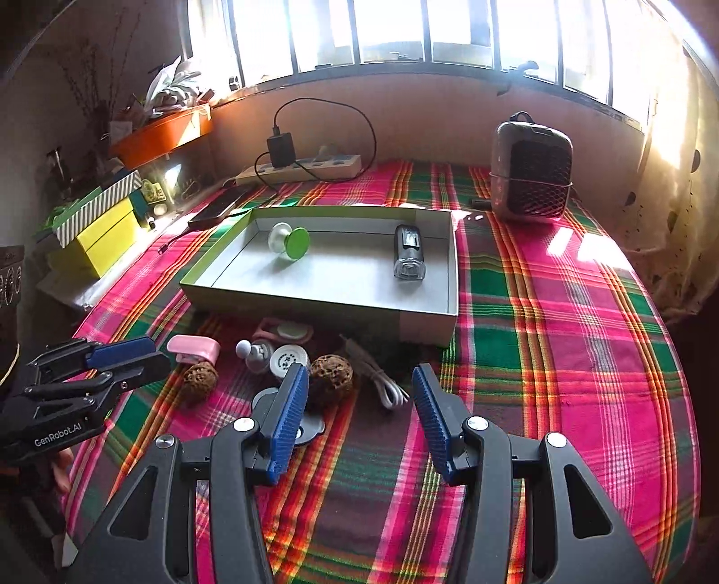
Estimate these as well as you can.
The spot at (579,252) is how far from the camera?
~26.2cm

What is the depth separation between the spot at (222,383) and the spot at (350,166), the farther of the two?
~25.9cm

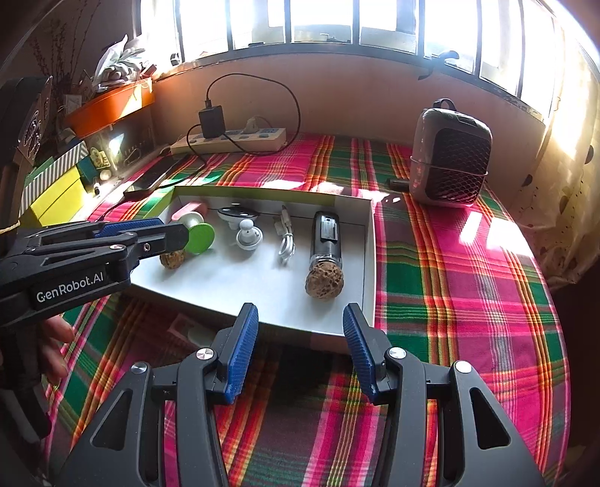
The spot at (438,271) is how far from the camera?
~20.1cm

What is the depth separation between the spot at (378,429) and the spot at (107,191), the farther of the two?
~25.5cm

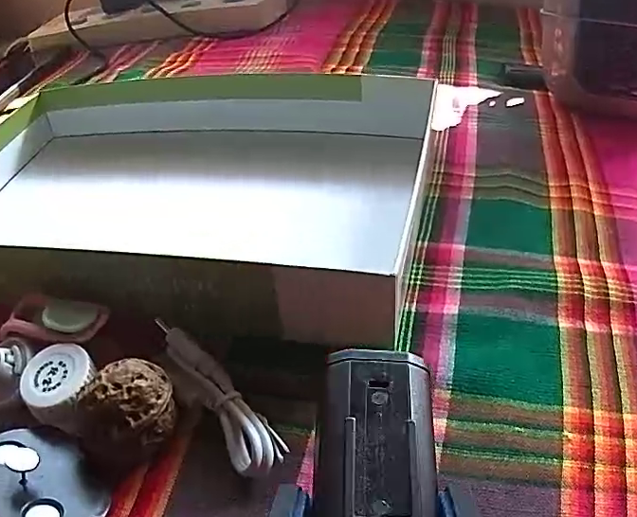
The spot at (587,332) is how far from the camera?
~19.1cm

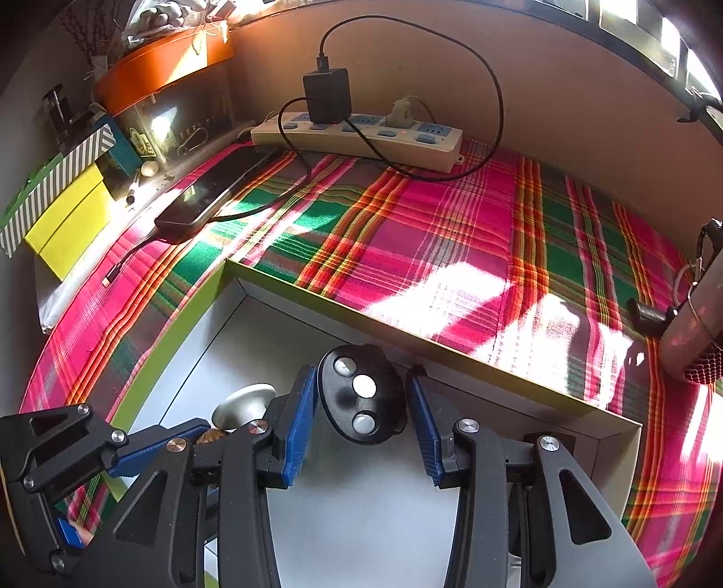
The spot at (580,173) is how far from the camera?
~24.6cm

